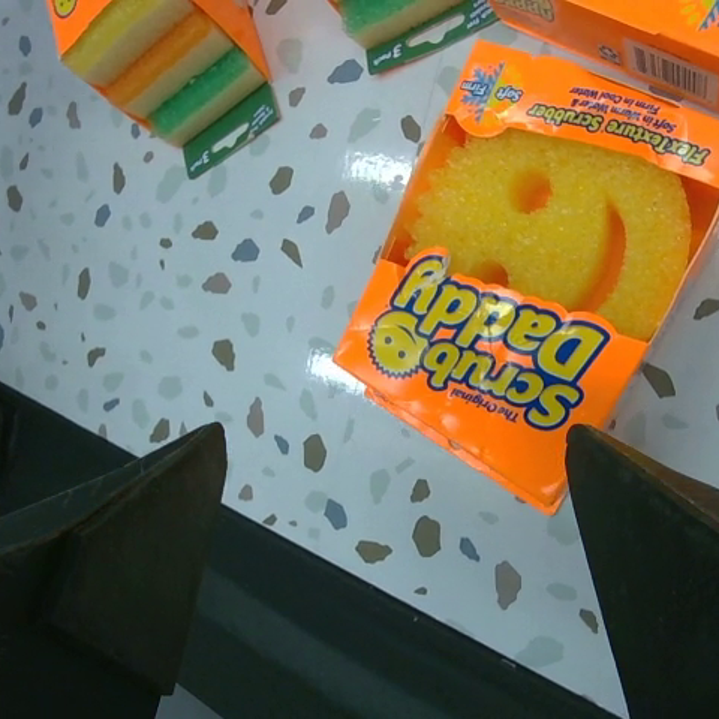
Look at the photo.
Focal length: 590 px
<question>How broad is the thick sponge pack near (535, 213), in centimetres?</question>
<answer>5.2 cm</answer>
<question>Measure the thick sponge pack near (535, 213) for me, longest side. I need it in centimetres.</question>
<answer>9.4 cm</answer>
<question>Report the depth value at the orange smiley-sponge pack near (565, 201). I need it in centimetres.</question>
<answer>19.8 cm</answer>
